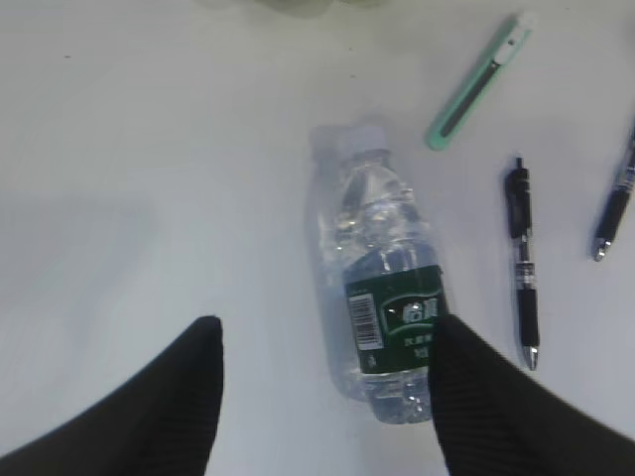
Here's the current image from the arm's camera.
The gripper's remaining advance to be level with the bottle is 13.9 centimeters.
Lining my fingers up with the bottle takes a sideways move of 4.0 centimeters right.
